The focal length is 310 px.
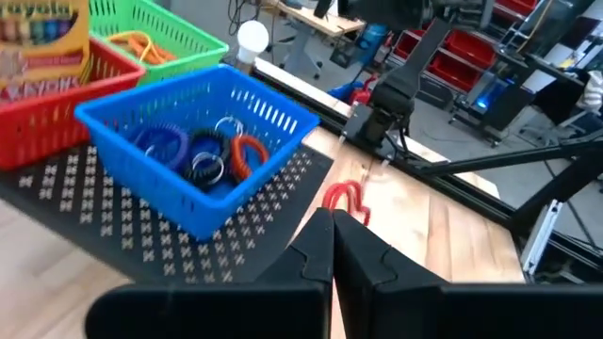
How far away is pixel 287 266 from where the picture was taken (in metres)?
0.065

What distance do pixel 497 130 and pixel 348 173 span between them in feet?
12.480

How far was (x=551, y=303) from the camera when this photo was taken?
35 millimetres

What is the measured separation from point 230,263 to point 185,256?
30 mm

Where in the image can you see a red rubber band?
(344,200)

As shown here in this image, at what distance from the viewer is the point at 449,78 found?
12.457 feet

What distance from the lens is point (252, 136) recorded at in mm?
309

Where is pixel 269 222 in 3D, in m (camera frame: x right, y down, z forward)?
(-0.028, 0.041, 0.248)

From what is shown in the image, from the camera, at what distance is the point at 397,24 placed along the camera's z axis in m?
0.317

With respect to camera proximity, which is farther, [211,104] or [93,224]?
[211,104]

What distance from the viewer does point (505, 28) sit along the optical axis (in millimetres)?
3433

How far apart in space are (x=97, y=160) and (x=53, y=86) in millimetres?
62

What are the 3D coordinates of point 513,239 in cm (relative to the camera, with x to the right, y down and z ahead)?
(43.7, 14.0, 62.9)

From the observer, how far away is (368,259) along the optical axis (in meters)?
0.068

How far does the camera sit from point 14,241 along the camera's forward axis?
0.293 metres

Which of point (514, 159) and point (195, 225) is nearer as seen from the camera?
point (195, 225)

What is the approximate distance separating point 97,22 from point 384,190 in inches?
19.84

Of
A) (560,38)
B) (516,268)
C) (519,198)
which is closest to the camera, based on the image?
(516,268)
